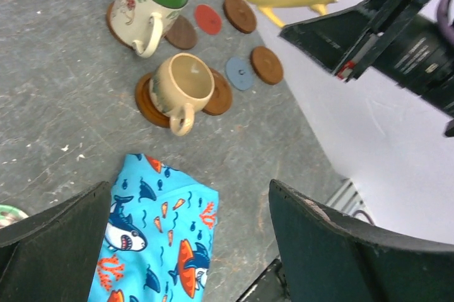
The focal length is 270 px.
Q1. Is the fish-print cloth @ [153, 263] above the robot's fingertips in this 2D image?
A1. No

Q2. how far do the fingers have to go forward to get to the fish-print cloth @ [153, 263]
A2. 32 mm

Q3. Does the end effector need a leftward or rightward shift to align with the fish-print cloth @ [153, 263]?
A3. Left

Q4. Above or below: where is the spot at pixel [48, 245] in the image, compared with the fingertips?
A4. Below

